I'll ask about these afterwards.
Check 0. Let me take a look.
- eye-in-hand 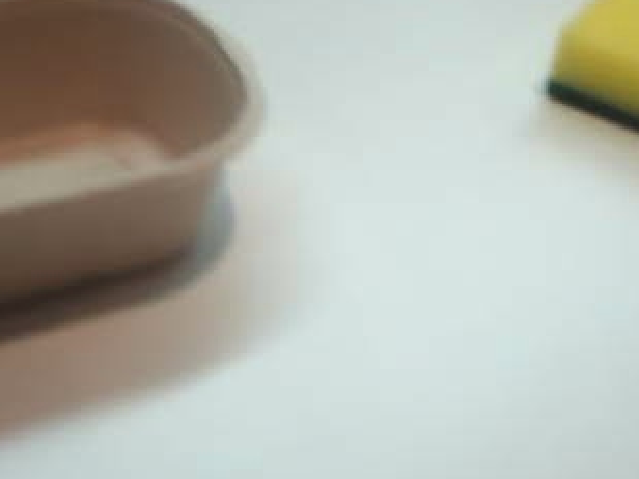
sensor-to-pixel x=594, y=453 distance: 24.0 cm
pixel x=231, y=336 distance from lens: 25.8 cm
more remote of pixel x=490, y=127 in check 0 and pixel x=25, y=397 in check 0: pixel x=490, y=127 in check 0
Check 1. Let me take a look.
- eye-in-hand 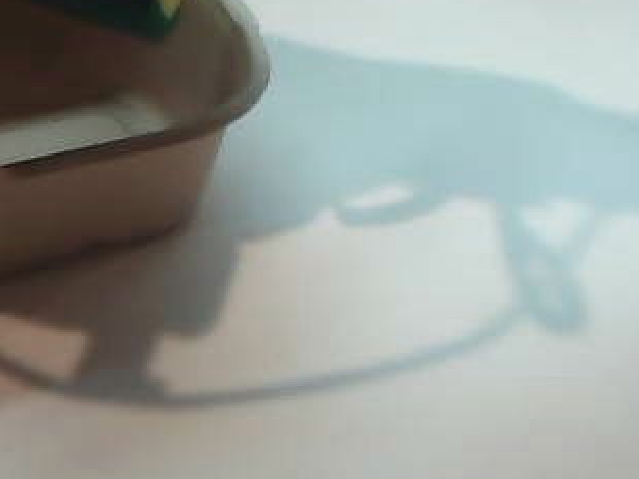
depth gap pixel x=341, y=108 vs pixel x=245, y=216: 4.3 cm
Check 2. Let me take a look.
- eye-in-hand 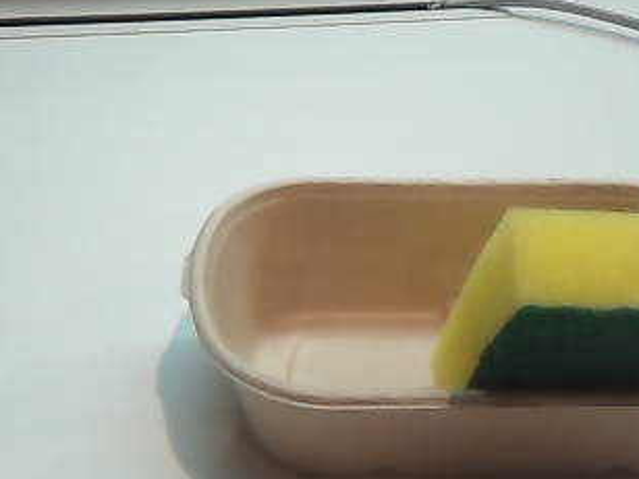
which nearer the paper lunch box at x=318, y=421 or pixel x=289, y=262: the paper lunch box at x=318, y=421
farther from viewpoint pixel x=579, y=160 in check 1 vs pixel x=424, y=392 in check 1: pixel x=579, y=160 in check 1
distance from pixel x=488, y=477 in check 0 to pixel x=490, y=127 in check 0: 15.2 cm
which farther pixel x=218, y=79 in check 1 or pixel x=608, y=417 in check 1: pixel x=218, y=79 in check 1
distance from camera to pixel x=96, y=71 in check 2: 50.0 cm
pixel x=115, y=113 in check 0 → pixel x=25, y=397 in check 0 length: 11.2 cm
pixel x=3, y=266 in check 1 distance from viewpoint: 24.7 cm
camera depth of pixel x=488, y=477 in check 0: 23.1 cm
